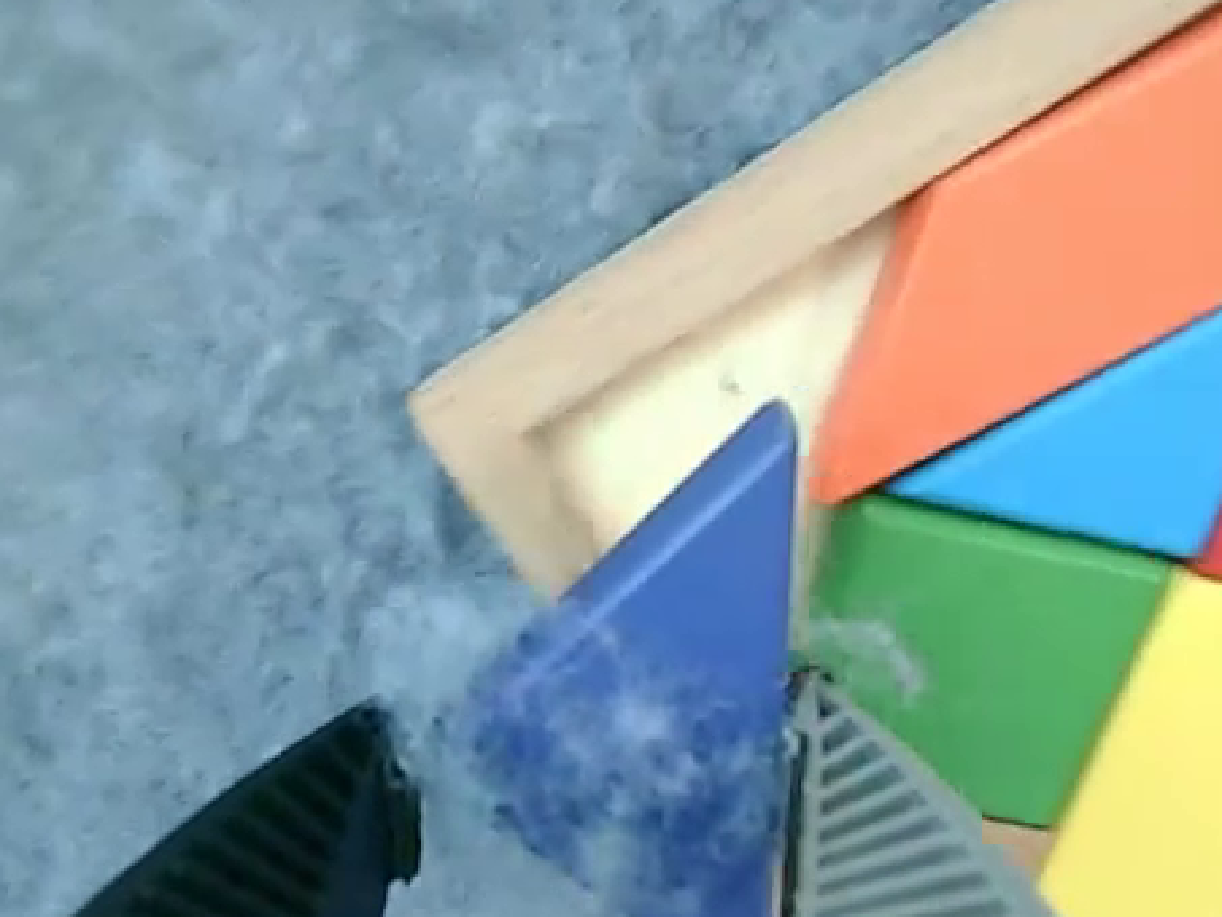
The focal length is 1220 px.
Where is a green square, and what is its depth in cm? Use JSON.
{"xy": [983, 635], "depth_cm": 13.3}
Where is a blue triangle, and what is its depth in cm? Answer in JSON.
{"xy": [1128, 459], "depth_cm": 12.5}
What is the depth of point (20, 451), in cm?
13.9
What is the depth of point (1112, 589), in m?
0.130
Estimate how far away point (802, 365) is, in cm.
13.1
